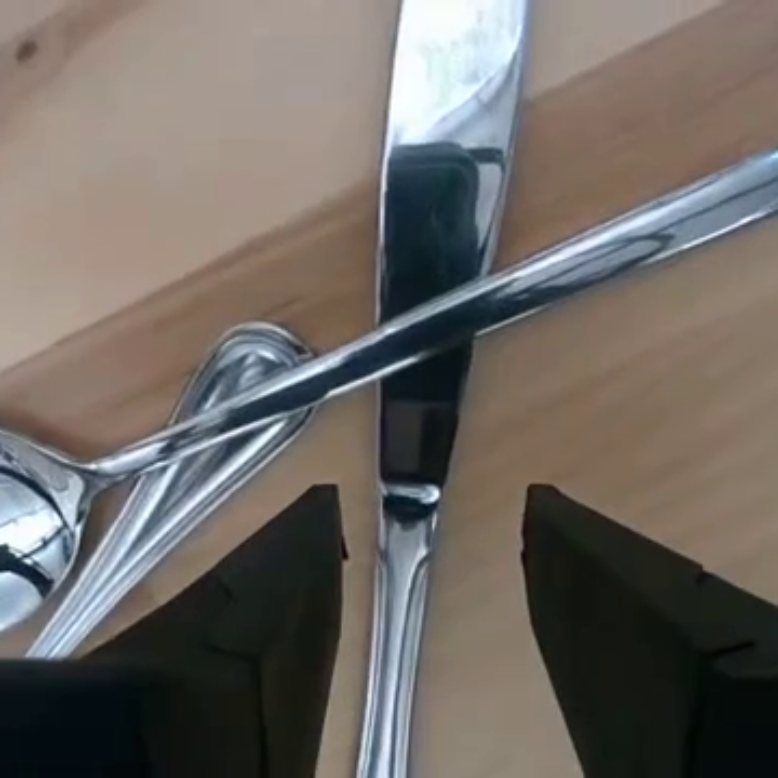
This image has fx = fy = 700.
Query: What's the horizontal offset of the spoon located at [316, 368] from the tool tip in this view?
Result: 1.8 centimeters left.
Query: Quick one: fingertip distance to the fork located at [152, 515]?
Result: 5.2 centimeters.
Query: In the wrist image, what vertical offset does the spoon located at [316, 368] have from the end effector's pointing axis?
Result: 1.8 centimeters up.
